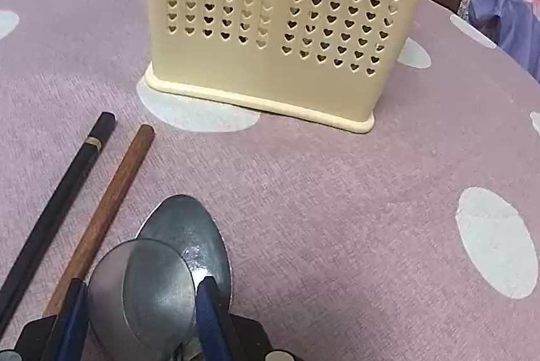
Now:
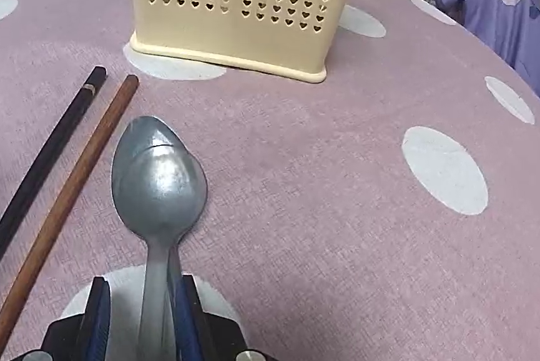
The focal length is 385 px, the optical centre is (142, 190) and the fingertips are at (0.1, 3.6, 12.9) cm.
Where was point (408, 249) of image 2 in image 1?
[456, 353]
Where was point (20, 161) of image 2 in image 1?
[9, 240]
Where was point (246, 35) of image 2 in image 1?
[286, 75]
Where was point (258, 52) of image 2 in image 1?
[299, 95]
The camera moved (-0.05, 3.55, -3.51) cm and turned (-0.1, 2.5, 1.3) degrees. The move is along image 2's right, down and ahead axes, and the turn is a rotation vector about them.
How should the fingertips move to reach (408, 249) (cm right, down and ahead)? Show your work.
Same point in image 1: (456, 353)
Lens distortion: too large to triangulate
Depth ≈ 14.6 cm
Right of the camera ≈ 12.4 cm
Down from the camera ≈ 2.7 cm
From the fingertips = (right, down, depth) - fingertips = (12.4, 2.7, 14.6) - (0.1, 3.6, 12.9) = (12.3, -0.9, 1.7) cm
Between the fingers? no
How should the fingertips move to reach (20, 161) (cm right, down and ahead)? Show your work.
Same point in image 1: (9, 240)
Lens distortion: small
With the camera's turn undone = (9, 240) rotated by (0.1, -2.5, -1.3) degrees = (-9, 243)
Shift in y = 243 - 161 = 82 px
Pixels from centre = 243 - 190 = 53 px
Depth = (focal length · move down - pixels from centre · move ahead) / shift = (385 · 3.55 - 53 · (-3.51)) / 82 = (1366.75 - (-186.03)) / 82 = 1552.78 / 82 = 18.9 cm
Right of the camera ≈ -6.2 cm
Down from the camera ≈ -1.5 cm
From the fingertips = (right, down, depth) - fingertips = (-6.2, -1.5, 18.9) - (0.1, 3.6, 12.9) = (-6.3, -5.1, 6.0) cm
Between the fingers? no
